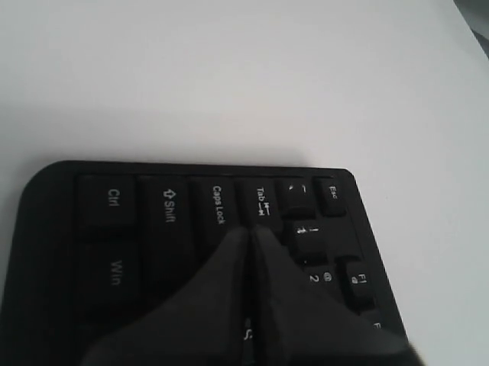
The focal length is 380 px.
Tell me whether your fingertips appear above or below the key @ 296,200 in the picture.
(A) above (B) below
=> (B)
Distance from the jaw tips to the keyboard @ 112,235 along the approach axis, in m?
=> 0.007 meters
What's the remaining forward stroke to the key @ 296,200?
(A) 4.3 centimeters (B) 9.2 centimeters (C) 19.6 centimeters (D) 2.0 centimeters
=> (A)
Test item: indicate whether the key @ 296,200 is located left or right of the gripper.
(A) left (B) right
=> (B)
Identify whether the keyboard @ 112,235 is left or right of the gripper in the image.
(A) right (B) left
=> (B)
